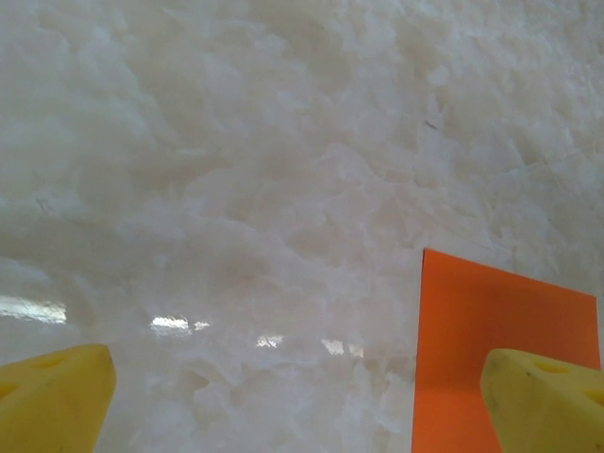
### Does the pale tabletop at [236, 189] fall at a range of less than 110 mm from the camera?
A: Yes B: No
B

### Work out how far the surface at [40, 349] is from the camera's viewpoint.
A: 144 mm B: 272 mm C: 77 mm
A

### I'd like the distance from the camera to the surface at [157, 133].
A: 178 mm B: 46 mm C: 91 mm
A

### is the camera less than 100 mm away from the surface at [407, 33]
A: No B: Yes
A

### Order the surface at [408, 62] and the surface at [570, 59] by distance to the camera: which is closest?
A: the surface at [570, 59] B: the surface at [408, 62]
B

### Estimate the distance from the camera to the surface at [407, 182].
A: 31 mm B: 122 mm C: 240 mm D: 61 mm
C

